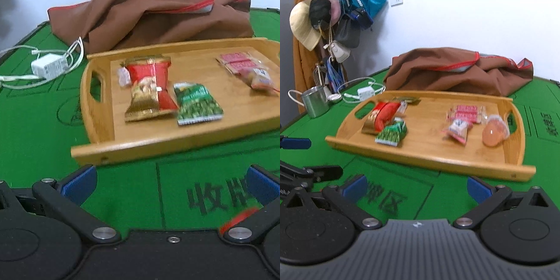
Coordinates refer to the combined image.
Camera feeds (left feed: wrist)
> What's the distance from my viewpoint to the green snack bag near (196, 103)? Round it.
25 centimeters
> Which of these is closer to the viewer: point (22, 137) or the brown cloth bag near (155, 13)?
point (22, 137)
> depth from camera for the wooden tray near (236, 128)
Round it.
23 centimeters
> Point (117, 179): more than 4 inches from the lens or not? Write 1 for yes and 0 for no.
1
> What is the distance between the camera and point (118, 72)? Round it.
34 centimeters
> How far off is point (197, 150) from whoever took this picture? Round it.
24 centimeters
